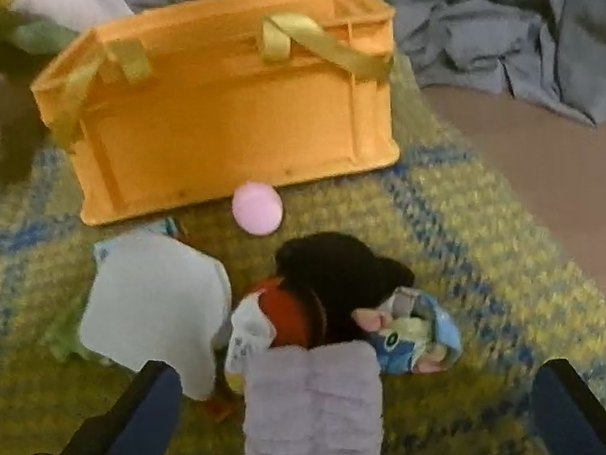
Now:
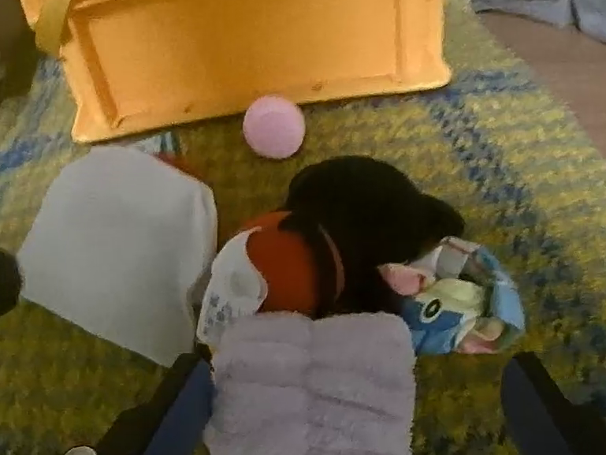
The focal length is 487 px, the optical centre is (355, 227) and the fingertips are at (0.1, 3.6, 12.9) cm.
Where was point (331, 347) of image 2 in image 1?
[324, 364]
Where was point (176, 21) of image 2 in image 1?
[170, 122]
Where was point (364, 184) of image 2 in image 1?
[334, 255]
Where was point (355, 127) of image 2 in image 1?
[323, 203]
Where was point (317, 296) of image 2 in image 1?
[310, 334]
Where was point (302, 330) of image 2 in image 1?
[301, 356]
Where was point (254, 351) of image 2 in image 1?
[270, 370]
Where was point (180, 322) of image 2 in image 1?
[205, 364]
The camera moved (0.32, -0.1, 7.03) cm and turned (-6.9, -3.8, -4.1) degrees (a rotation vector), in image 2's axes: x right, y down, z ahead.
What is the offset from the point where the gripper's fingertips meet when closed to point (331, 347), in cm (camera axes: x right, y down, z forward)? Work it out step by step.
In image 1: (324, 364)
Lens distortion: small
With the camera's turn undone = (324, 364) rotated by (6.9, 3.8, 4.1) degrees = (349, 301)
Shift in y = 301 - 347 = -46 px
Pixels from centre = 301 - 227 = 74 px
Depth = (focal length * move down - pixels from centre * move ahead) / shift = (487 * (-0.1) - 74 * 7.03) / (-46) = (-48.7 - 520.22) / (-46) = -568.92 / (-46) = 12.4 cm
Right of the camera = (x - centre x) * depth / focal length = (331 - 355) * 12.4 / 487 = -0.6 cm
Down from the camera = (y - centre y) * depth / focal length = (347 - 227) * 12.4 / 487 = 3.1 cm
Offset = (right, down, depth) - fingertips = (-0.6, 3.1, 12.4) - (0.1, 3.6, 12.9) = (-0.7, -0.5, -0.5) cm
Would the fingertips close on that exact spot? yes
